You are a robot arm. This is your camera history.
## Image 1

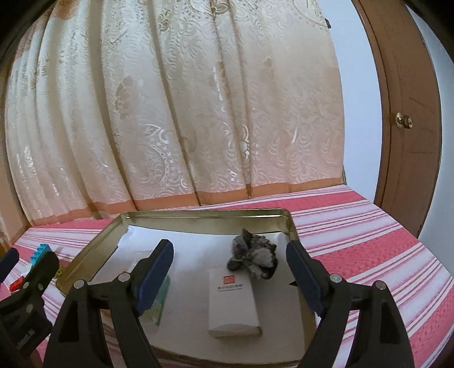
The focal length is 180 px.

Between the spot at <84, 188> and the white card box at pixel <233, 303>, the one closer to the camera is the white card box at pixel <233, 303>.
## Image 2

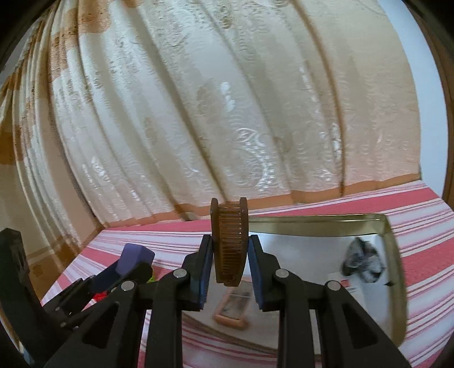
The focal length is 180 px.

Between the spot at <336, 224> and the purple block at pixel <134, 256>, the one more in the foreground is the purple block at pixel <134, 256>.
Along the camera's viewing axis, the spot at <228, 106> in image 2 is 0.30 meters out.
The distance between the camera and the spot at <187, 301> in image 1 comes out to 0.16 meters.
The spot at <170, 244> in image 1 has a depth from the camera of 0.11 meters.
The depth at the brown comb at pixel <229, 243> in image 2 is 0.11 meters.
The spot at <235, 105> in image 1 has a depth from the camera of 0.30 meters.
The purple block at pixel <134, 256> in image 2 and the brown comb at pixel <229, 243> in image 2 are 0.10 meters apart.
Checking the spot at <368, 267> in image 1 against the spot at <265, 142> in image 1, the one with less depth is the spot at <368, 267> in image 1.
